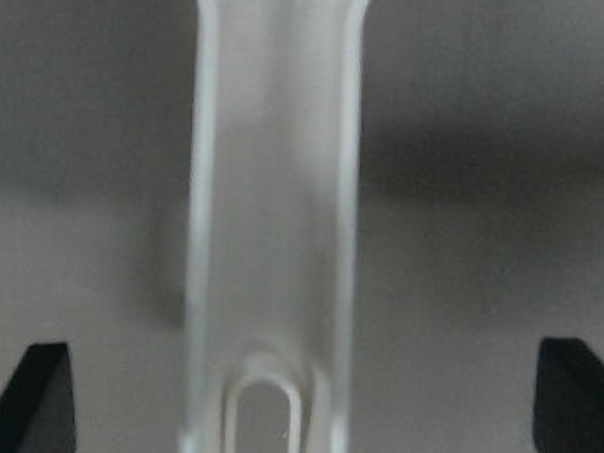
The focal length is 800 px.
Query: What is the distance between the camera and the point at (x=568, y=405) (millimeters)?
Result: 136 millimeters
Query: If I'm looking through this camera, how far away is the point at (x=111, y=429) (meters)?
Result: 0.237 meters
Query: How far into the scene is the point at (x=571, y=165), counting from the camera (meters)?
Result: 0.229 meters
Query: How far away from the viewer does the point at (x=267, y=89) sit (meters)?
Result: 0.191 meters
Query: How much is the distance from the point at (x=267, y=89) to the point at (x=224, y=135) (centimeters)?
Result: 1.5 centimeters
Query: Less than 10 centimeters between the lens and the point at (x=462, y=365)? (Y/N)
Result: N
